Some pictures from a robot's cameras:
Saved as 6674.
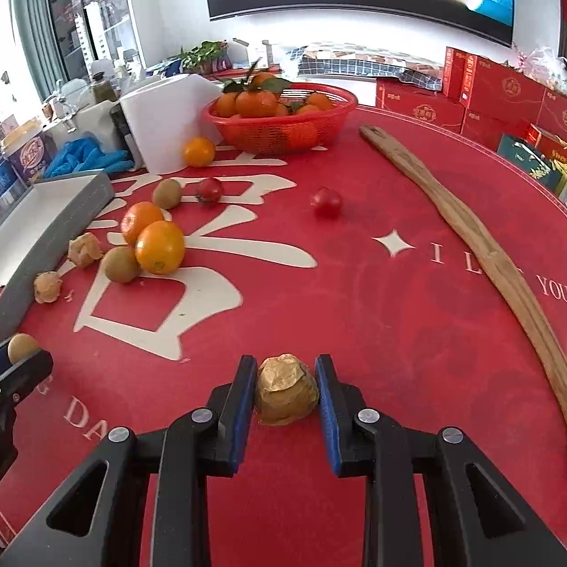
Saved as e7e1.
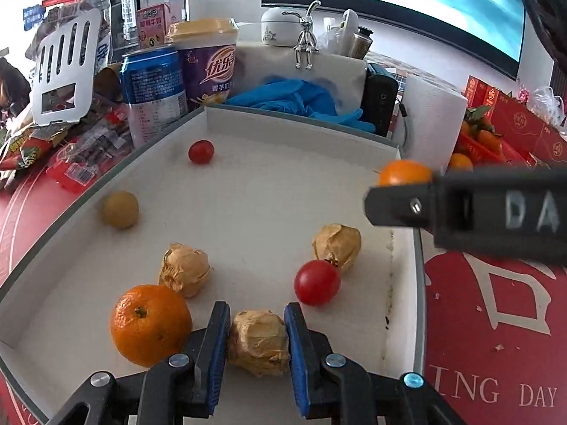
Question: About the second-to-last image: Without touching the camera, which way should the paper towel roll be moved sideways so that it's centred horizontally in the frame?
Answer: right

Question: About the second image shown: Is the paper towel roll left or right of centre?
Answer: right

